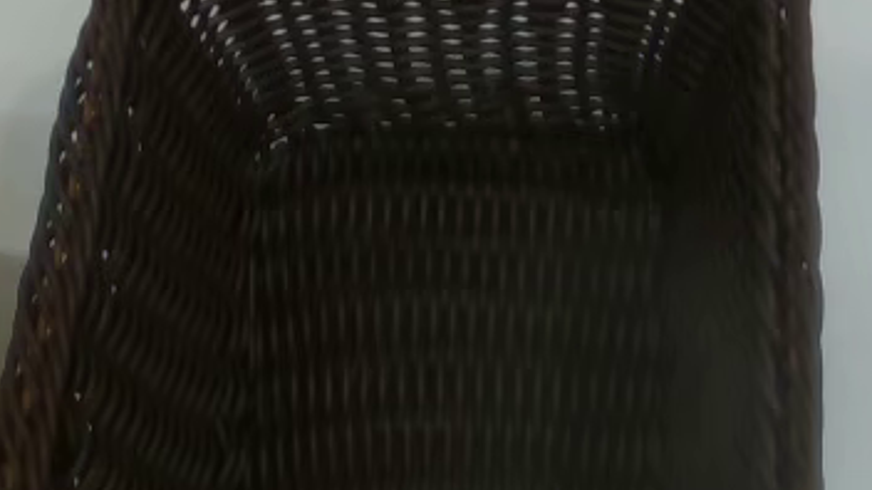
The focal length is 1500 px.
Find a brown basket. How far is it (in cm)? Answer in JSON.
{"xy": [407, 434], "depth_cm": 45.2}
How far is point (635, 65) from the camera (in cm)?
47.5
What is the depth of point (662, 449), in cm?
44.1
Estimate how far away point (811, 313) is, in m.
0.36
